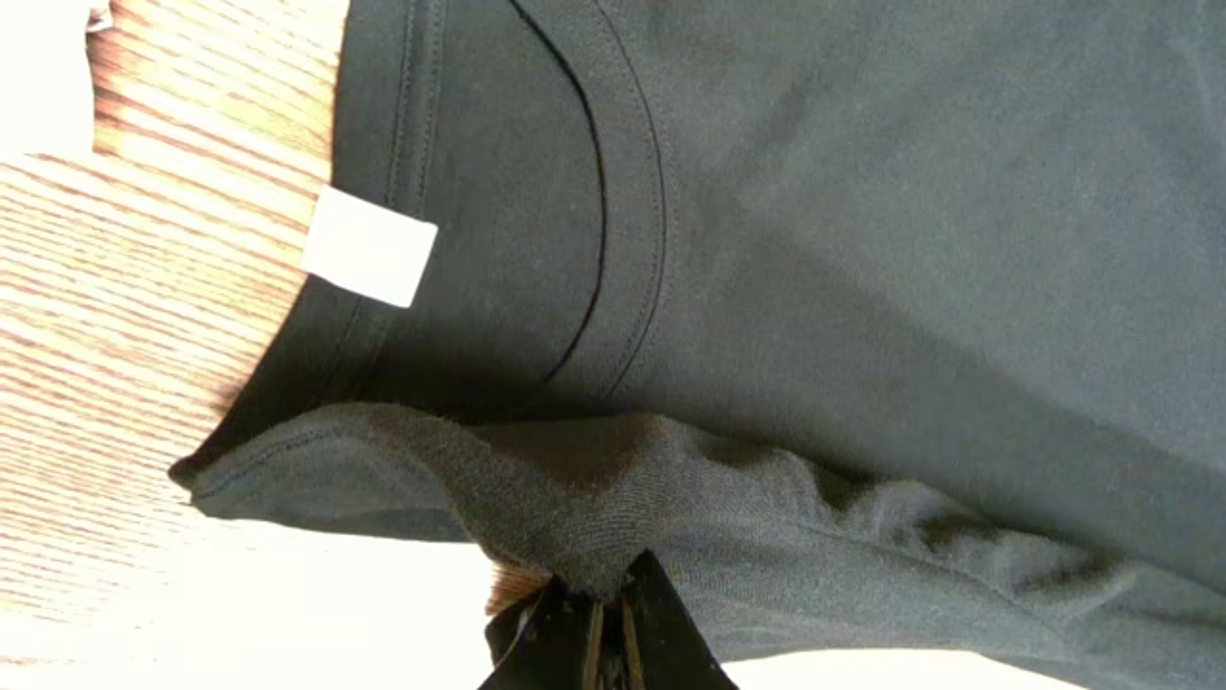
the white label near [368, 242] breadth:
0.034 m
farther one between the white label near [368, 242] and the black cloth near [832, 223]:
The black cloth
